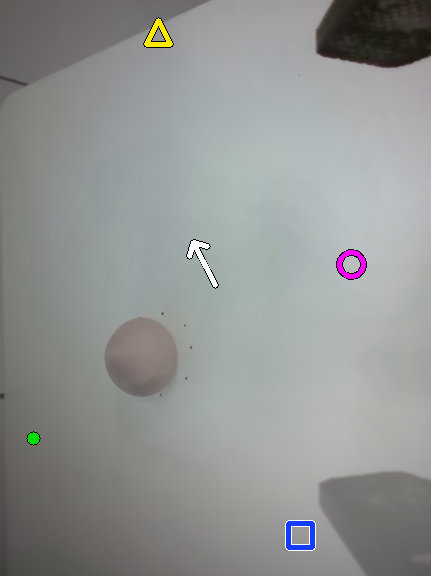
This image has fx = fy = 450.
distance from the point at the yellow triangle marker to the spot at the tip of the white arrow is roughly 19.3 cm
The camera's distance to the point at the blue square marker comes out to 31.7 cm.
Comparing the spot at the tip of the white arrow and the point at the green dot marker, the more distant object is the point at the green dot marker.
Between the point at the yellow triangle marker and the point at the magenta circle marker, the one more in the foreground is the point at the magenta circle marker.
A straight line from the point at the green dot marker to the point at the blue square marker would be 32.5 cm long.
